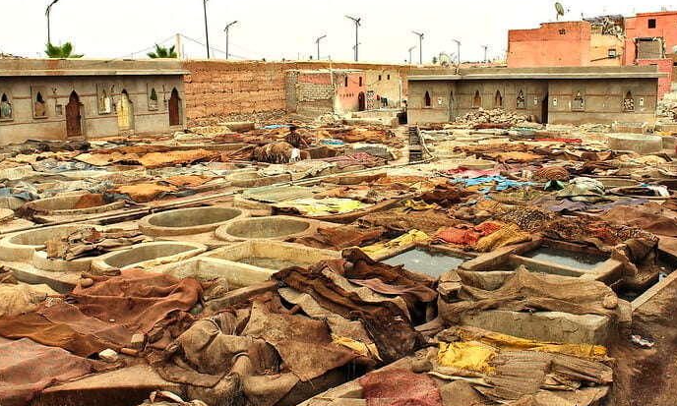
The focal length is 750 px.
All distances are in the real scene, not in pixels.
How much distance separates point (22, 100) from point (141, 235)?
631 inches

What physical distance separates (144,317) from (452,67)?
98.3 feet

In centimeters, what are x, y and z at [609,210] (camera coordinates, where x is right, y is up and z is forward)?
(524, -15, 1429)

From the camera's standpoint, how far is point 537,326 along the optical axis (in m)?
8.06

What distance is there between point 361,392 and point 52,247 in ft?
23.4

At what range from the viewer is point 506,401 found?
653 centimetres

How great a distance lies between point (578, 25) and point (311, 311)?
128 feet

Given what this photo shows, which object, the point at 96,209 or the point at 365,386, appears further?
the point at 96,209

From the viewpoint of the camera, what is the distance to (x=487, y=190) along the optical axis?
17.6m

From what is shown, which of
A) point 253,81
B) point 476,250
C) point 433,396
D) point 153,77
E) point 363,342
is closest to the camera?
point 433,396

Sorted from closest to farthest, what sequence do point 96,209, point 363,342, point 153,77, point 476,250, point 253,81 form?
point 363,342, point 476,250, point 96,209, point 153,77, point 253,81

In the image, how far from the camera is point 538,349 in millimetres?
7628

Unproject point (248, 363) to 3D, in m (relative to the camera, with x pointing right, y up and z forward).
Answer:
(-0.86, -1.53, 7.14)

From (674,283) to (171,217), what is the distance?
9.49m

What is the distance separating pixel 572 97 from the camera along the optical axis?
32456 millimetres

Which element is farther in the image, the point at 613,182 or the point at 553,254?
the point at 613,182

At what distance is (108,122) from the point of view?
30139 millimetres

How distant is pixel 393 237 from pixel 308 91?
30205 millimetres

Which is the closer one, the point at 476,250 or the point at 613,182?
the point at 476,250

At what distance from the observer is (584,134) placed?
94.6ft

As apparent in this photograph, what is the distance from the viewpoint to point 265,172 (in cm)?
2031

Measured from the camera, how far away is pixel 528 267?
35.1ft

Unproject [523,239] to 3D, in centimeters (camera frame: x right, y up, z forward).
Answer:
(294, -58, 1175)
